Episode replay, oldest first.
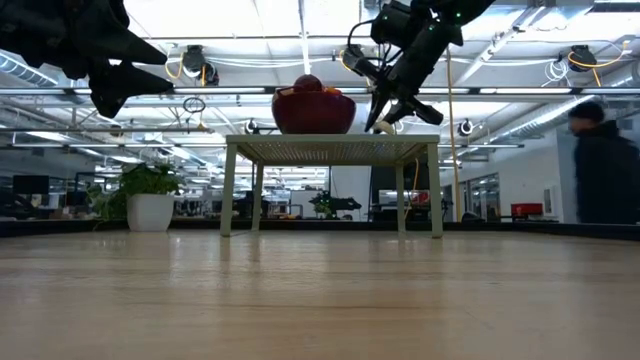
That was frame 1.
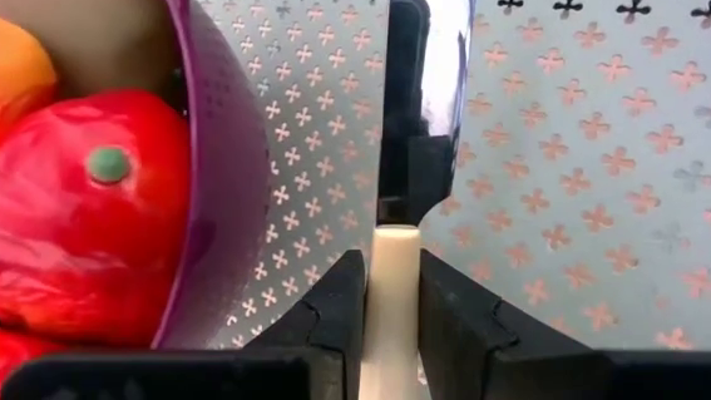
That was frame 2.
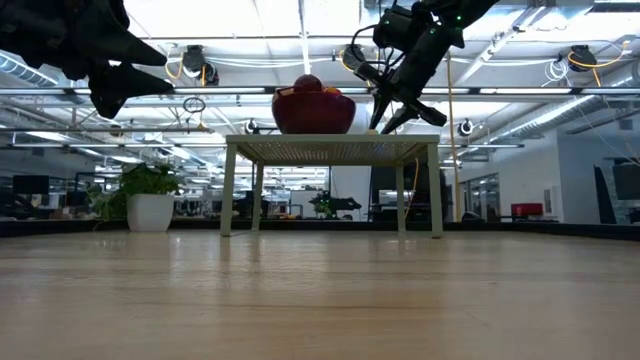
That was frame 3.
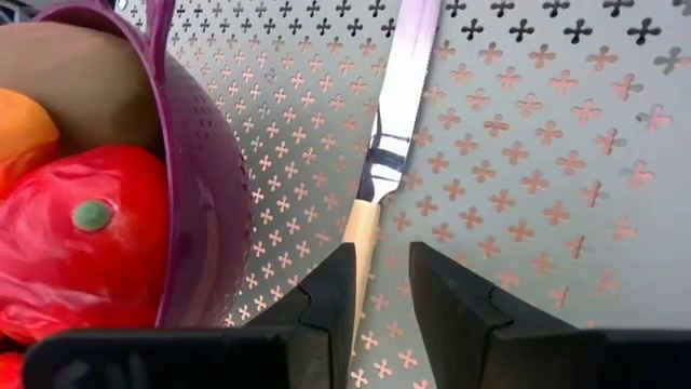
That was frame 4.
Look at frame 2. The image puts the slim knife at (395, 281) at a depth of 0.090 m.
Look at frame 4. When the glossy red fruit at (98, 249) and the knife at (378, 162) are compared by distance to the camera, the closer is the glossy red fruit.
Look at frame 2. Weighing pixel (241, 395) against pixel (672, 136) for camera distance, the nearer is pixel (241, 395).
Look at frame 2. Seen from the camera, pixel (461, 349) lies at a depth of 0.069 m.
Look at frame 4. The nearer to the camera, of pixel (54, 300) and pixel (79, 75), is pixel (54, 300).
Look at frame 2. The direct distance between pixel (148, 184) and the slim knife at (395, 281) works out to 0.055 m.
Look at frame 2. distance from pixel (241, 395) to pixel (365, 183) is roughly 0.111 m
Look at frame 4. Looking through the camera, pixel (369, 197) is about 0.133 m away.
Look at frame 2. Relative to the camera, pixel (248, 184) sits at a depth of 0.103 m.
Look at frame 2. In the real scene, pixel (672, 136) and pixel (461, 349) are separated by 0.082 m, point to point.
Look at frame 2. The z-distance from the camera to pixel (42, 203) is 0.075 m.
